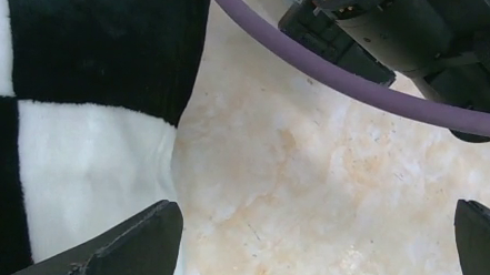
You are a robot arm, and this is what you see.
Q: Determine whether the plush black-and-white checked pillow at [16, 74] is positioned to the right of the gripper in the frame.
A: Nope.
Q: how much further does the gripper need to advance to be level with the plush black-and-white checked pillow at [16, 74]
I need it in millimeters. No need to be exact. Reply in plain English.
A: 70 mm or so.
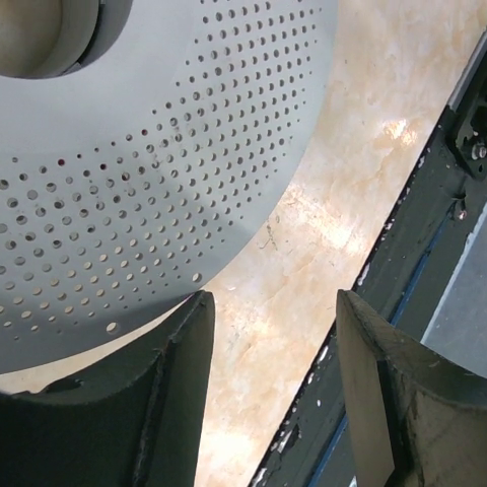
Q: Determine whether the white perforated spool disc at [54, 198] is positioned to the right of the gripper in the frame.
A: Nope.
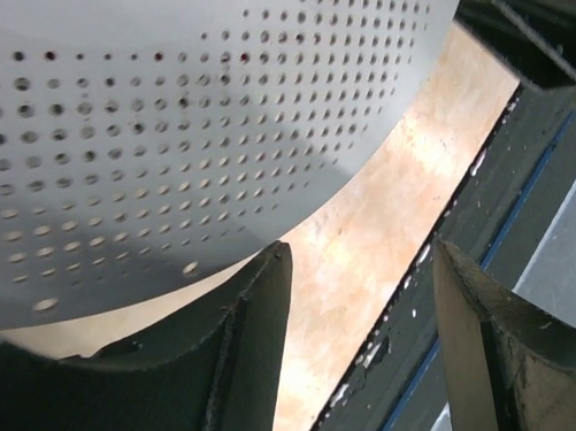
Q: Determine whether the white perforated spool disc at [132, 99] is positioned to the right of the gripper in the frame.
A: Nope.
